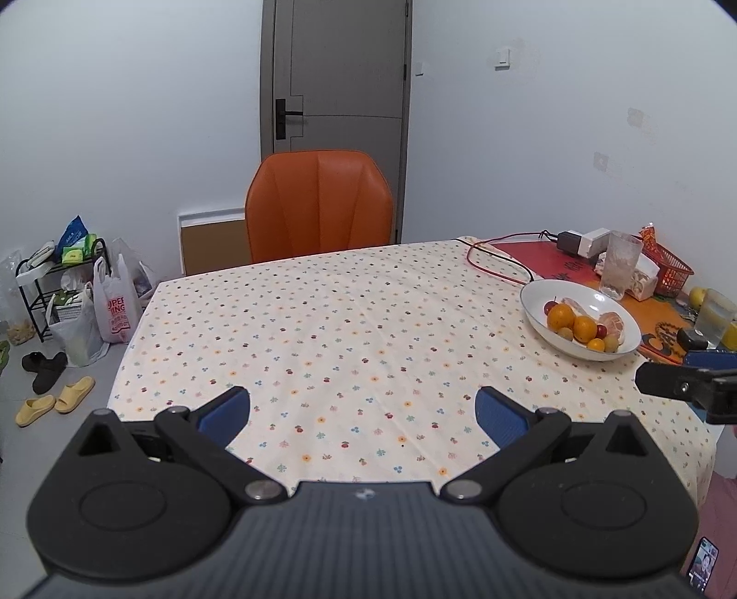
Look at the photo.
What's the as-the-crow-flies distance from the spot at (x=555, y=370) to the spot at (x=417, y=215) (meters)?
1.786 meters
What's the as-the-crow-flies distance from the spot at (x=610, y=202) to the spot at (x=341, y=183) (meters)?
0.897 meters
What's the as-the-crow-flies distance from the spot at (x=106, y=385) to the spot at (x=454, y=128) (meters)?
2.145 meters
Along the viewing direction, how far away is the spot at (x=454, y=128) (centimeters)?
151.9 centimeters
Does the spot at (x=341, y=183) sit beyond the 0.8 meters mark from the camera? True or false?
true
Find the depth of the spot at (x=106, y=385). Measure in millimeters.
1286 millimeters
